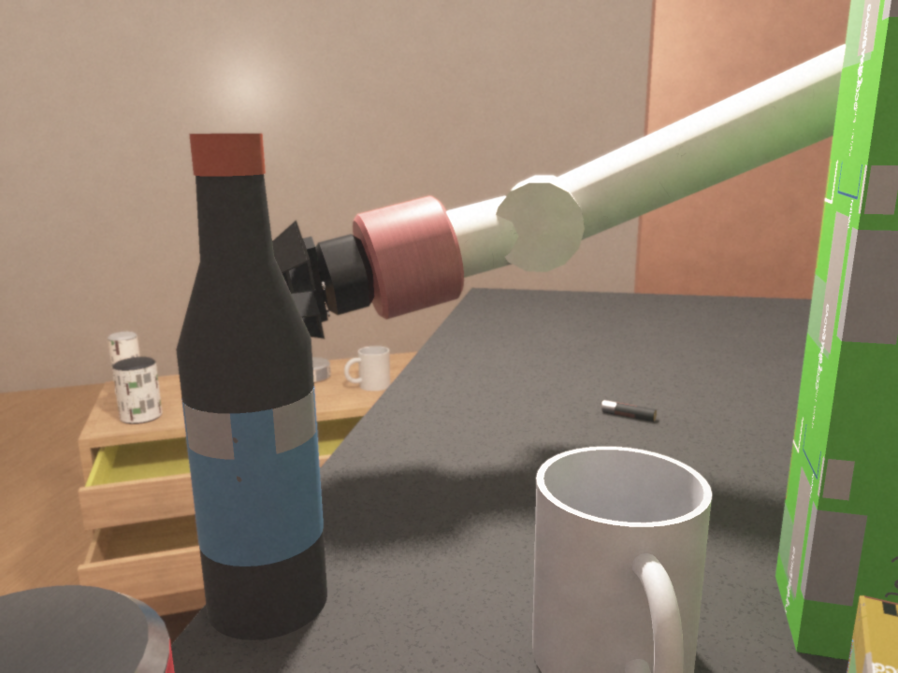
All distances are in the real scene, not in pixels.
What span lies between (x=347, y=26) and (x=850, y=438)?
9.622 ft

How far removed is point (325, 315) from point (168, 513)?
32.53 inches

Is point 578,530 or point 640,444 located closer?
point 578,530

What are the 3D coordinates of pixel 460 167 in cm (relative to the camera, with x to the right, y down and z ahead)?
(5.1, -74.0, 315.6)

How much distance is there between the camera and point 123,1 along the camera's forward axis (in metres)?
2.633

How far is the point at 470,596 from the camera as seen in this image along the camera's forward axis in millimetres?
371

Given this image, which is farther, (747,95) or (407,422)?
(407,422)

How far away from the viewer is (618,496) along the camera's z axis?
346 mm

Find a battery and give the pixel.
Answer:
[629,410]

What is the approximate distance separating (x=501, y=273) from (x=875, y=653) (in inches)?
126.90

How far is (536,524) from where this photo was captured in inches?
12.29

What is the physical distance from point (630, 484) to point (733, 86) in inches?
63.71

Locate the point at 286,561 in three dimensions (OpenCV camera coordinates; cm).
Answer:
(-7.6, 10.5, 33.6)

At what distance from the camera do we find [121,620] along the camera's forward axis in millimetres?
168

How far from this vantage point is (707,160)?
1.416 feet

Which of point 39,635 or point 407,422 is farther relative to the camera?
point 407,422

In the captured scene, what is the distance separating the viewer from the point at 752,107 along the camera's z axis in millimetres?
417

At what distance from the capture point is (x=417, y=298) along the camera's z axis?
459 millimetres
